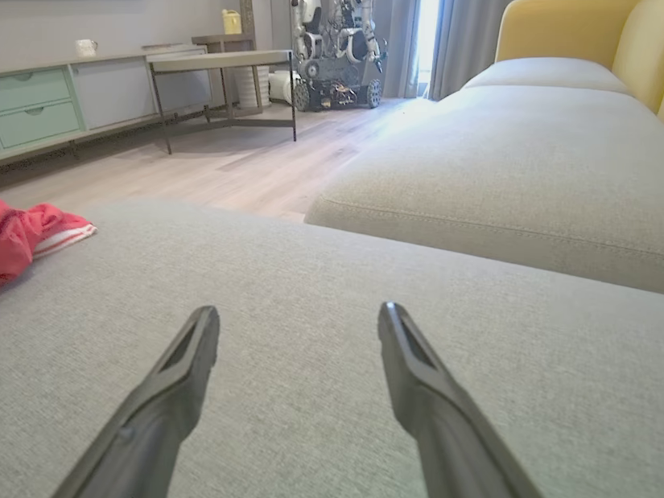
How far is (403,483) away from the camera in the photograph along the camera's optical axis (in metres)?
0.151

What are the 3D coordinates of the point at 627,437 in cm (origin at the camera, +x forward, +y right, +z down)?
(17.1, 12.6, 8.0)

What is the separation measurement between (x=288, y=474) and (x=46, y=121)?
89.78 inches

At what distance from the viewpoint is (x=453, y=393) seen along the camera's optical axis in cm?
7.6

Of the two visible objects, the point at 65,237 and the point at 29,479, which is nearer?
the point at 29,479

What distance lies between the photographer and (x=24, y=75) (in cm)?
171.9

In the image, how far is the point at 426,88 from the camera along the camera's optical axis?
358.6 cm

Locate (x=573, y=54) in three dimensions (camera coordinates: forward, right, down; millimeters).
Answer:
(2329, 1296, -1046)

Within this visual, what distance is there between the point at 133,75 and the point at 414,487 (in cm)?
264.2

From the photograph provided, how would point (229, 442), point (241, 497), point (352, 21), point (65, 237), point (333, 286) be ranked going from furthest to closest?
point (352, 21) → point (65, 237) → point (333, 286) → point (229, 442) → point (241, 497)

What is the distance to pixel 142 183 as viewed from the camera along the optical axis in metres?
1.741

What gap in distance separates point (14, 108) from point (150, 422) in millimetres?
2257

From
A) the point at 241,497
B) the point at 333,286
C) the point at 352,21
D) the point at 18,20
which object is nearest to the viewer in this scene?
the point at 241,497

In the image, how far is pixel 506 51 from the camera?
2541 millimetres

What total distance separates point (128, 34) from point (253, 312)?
9.623ft

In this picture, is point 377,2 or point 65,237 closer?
point 65,237

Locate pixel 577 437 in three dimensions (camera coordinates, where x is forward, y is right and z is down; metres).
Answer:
(0.171, 0.105, 0.080)

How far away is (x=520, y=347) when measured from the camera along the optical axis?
225 mm

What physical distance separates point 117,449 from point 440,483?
5.5 cm

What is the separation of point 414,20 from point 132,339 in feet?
12.327

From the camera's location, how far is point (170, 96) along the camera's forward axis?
249.1 cm

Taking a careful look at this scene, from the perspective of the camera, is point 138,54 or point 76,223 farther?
point 138,54

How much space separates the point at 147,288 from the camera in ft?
0.932
